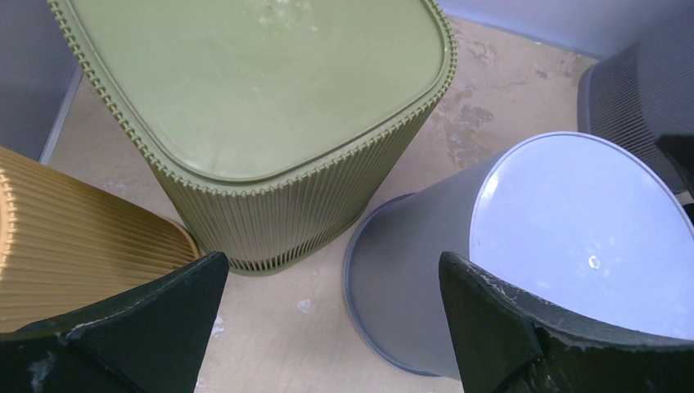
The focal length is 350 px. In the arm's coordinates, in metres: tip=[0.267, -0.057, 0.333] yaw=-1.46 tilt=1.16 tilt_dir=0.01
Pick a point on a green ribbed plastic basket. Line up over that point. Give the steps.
Green ribbed plastic basket: pixel (271, 96)
Spot straight below the gripper: (289, 293)
Gap right in the picture ≈ -0.032 m
Gap up in the picture ≈ 0.087 m
Picture right, in the arm's axes = (cos(yaw), sin(yaw)) = (cos(-1.46), sin(-1.46)) = (0.111, -0.994)
Picture up, in the arm's axes = (-sin(yaw), cos(yaw)) = (0.994, 0.111)
Move = gap right * picture right + gap up * picture up = -0.032 * (0.111, -0.994) + 0.087 * (0.994, 0.111) = (0.083, 0.041) m
New position = tip + move = (0.267, -0.057) + (0.083, 0.041) = (0.350, -0.016) m
Distance to move = sqrt(0.083^2 + 0.041^2) = 0.093 m
Lined up already (within 0.02 m)? 0.093 >= 0.02, so no
